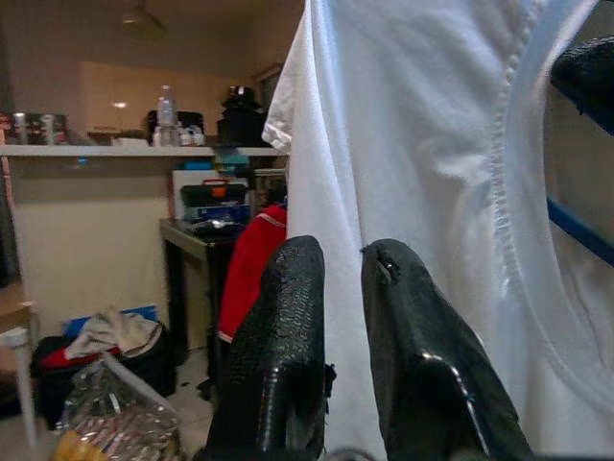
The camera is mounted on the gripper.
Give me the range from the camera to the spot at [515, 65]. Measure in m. 0.175
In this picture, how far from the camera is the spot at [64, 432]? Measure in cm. 100.4
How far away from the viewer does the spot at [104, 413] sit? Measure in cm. 103.0
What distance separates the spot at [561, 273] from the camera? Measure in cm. 19.0
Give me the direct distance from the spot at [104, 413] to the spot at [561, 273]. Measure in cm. 116.9
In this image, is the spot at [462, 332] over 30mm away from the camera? Yes.
